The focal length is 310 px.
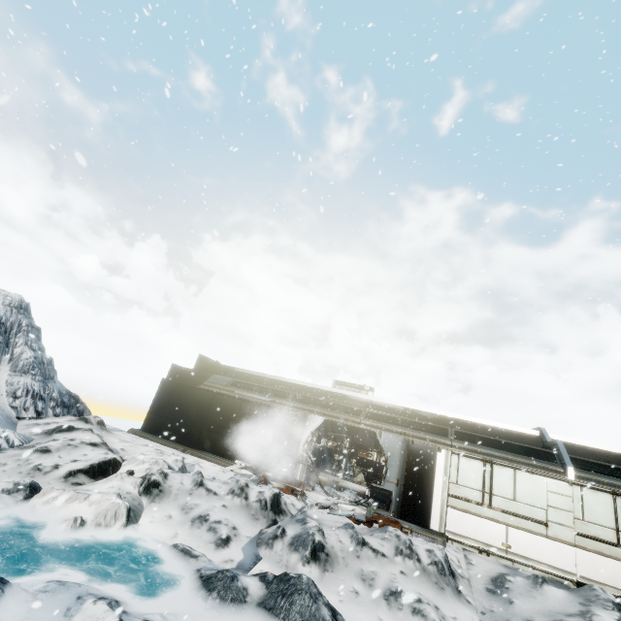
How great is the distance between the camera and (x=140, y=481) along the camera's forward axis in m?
8.79

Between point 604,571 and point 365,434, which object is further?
point 365,434

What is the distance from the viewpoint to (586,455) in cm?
1212

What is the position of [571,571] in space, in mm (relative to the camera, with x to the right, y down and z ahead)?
(7847, 7847, 9352)

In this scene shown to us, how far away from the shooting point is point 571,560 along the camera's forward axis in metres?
9.44

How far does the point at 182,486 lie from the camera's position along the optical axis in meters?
9.23

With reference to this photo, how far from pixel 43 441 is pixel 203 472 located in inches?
219

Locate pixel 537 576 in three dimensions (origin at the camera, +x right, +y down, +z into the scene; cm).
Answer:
(591, 694, 809)

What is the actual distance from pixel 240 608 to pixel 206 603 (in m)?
0.61

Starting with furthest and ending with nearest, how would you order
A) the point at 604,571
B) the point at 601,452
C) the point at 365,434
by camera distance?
1. the point at 365,434
2. the point at 601,452
3. the point at 604,571

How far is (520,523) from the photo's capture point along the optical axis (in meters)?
10.1

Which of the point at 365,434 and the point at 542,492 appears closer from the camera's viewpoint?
the point at 542,492

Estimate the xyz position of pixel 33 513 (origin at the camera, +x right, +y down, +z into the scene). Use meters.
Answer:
(-6.26, 4.59, 7.01)

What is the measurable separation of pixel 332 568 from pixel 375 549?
1.30 m

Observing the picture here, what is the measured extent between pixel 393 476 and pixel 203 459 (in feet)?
26.1

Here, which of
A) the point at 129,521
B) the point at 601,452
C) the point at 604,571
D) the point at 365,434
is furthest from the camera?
the point at 365,434

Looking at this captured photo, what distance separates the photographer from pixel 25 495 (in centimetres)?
746

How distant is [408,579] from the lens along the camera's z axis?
7.34 m

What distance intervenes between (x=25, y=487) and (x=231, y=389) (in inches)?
347

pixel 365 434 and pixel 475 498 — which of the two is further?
pixel 365 434

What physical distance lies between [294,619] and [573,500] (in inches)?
389

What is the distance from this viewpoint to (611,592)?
29.3 ft

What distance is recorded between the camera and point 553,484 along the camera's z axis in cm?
1029
